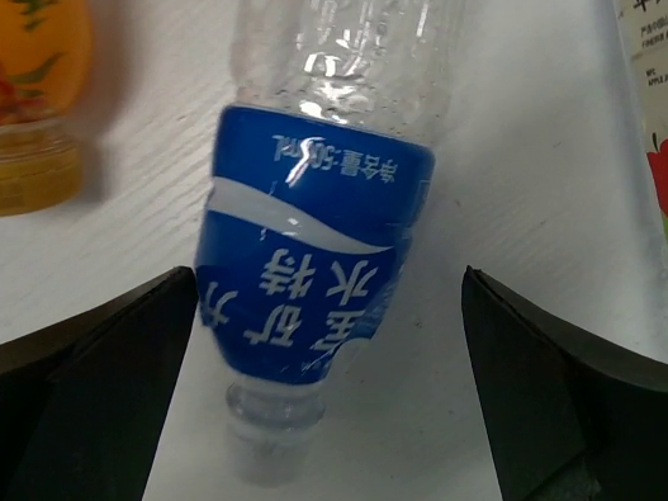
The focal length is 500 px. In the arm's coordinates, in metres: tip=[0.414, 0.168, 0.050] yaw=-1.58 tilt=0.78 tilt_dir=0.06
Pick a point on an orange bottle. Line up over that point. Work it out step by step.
Orange bottle: at (18, 41)
Going straight down, the gripper lands at: (329, 282)
Gap right in the picture ≈ -0.083 m
Gap up in the picture ≈ 0.068 m
Picture right, in the arm's axes = (cos(yaw), sin(yaw)) = (cos(-1.58), sin(-1.58)) = (-0.009, -1.000)
Picture up, in the arm's axes = (-sin(yaw), cos(yaw)) = (1.000, -0.009)
Move = gap right * picture right + gap up * picture up = -0.083 * (-0.009, -1.000) + 0.068 * (1.000, -0.009) = (0.069, 0.082) m
Goal = tip + move = (0.414, 0.168) + (0.069, 0.082) = (0.483, 0.250) m
Distance to move = sqrt(0.069^2 + 0.082^2) = 0.107 m
Already lined up (within 0.02 m)? 0.107 >= 0.02, so no
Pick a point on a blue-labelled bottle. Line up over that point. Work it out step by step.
Blue-labelled bottle: at (354, 3)
Going straight down, the gripper lands at: (329, 282)
Gap right in the picture ≈ 0.005 m
Gap up in the picture ≈ 0.092 m
Picture right, in the arm's axes = (cos(yaw), sin(yaw)) = (cos(-1.58), sin(-1.58)) = (-0.009, -1.000)
Picture up, in the arm's axes = (-sin(yaw), cos(yaw)) = (1.000, -0.009)
Move = gap right * picture right + gap up * picture up = 0.005 * (-0.009, -1.000) + 0.092 * (1.000, -0.009) = (0.092, -0.006) m
Goal = tip + move = (0.414, 0.168) + (0.092, -0.006) = (0.506, 0.162) m
Distance to move = sqrt(0.092^2 + (-0.006)^2) = 0.092 m
Already lined up (within 0.02 m)? 0.092 >= 0.02, so no
